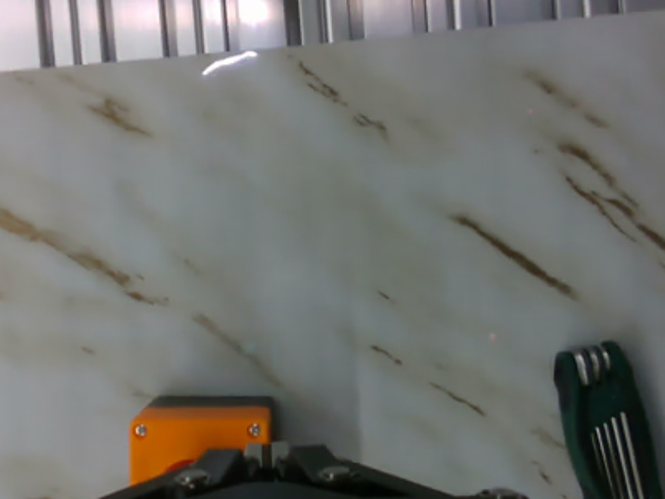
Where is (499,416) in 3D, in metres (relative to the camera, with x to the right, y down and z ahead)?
(0.102, 0.102, 0.467)

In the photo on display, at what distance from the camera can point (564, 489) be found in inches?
18.48

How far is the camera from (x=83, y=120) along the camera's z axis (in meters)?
0.46

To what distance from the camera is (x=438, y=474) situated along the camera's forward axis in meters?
0.47

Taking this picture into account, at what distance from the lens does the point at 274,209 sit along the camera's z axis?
460 mm

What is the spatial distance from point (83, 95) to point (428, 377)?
0.28 meters

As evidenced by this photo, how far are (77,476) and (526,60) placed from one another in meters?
0.38

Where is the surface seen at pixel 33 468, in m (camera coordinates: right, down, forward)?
(-0.186, 0.137, 0.458)

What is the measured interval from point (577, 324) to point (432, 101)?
16.1cm

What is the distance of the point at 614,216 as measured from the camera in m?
0.47

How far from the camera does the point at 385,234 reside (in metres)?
0.46

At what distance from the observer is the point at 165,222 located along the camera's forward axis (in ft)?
1.50

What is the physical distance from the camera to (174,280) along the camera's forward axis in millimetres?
459

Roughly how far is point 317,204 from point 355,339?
8.6cm

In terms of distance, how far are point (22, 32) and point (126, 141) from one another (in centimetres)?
9.5

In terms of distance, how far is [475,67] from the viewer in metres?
0.46

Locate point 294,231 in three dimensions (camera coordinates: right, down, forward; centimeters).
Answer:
(-2.4, -1.1, 46.1)

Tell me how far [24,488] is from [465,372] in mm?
284
